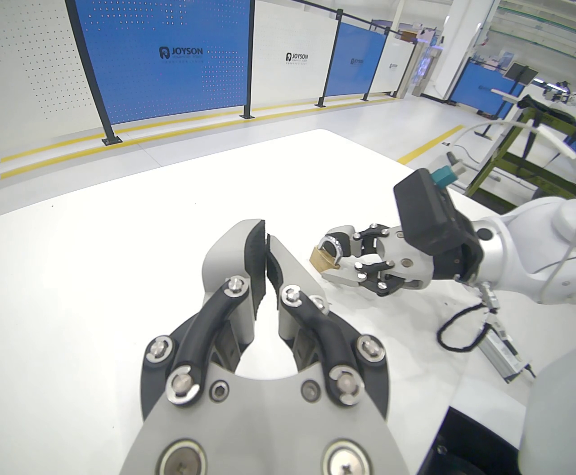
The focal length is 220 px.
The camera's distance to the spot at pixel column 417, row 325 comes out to 27cm.
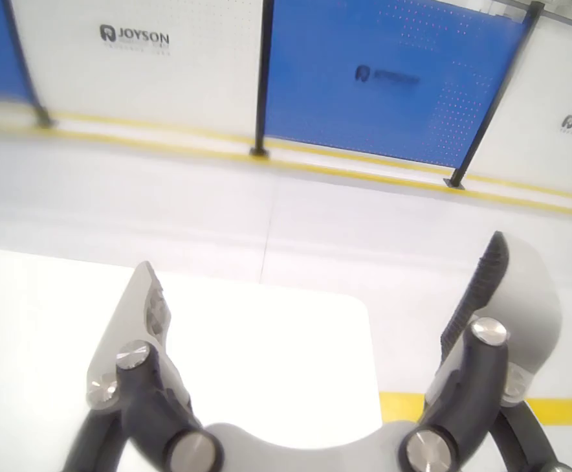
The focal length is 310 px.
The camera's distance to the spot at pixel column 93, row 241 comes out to 146cm.
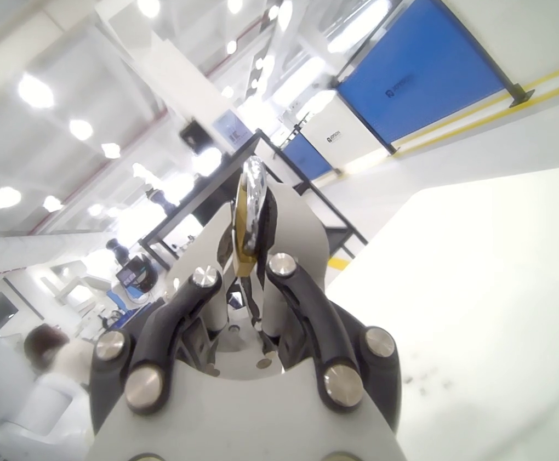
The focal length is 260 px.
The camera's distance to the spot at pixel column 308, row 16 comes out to 421cm.
